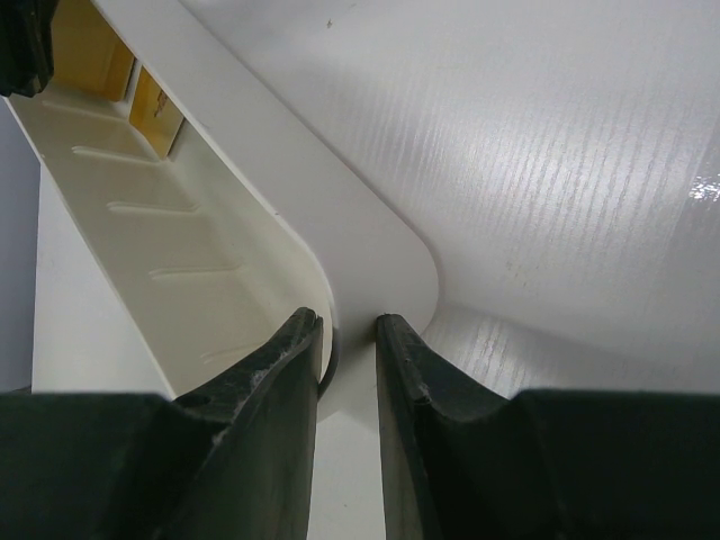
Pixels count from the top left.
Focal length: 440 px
- the spot at [260, 79] range from camera: 23.9 centimetres
- farther item, the spot at [539, 358] vs the spot at [261, 431]: the spot at [539, 358]
- 3D distance between the spot at [539, 358] and the spot at [412, 214]: 7.8 centimetres
